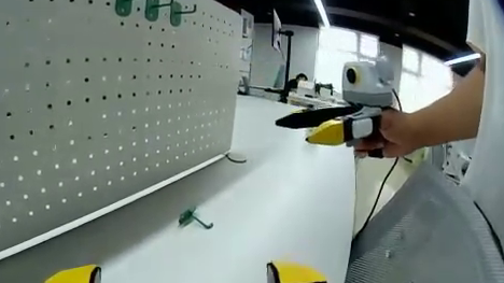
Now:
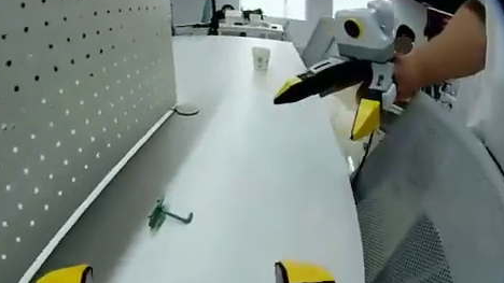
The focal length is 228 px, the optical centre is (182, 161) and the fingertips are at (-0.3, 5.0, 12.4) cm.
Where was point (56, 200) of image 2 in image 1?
[105, 187]
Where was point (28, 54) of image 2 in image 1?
[119, 77]
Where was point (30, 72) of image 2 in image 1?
[115, 90]
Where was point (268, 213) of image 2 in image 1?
[275, 238]
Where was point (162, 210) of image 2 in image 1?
[192, 215]
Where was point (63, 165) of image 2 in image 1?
[117, 164]
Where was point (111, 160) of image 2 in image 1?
[157, 177]
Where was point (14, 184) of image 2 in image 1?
[71, 163]
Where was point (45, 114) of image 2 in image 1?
[116, 123]
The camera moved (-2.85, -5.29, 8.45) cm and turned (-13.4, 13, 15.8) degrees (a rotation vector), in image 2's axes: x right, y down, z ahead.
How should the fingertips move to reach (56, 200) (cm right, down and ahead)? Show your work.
Same point in image 1: (105, 187)
Lens distortion: too large to triangulate
Depth by eye ≈ 23.2 cm
Right of the camera ≈ -14.5 cm
Down from the camera ≈ 4.6 cm
From the fingertips = (right, down, depth) − fingertips = (-14.5, 4.6, 23.2) − (-0.3, 5.0, 12.4) = (-14.2, -0.4, 10.8) cm
Would closing now pinch that exact spot? no
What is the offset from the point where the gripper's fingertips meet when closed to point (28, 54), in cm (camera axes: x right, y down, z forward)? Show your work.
Same point in image 1: (119, 77)
Lens distortion: too large to triangulate
Depth by eye ≈ 16.0 cm
Right of the camera ≈ -14.4 cm
Down from the camera ≈ -10.0 cm
From the fingertips = (right, down, depth) − fingertips = (-14.4, -10.0, 16.0) − (-0.3, 5.0, 12.4) = (-14.1, -15.0, 3.6) cm
Would closing now pinch that exact spot? no
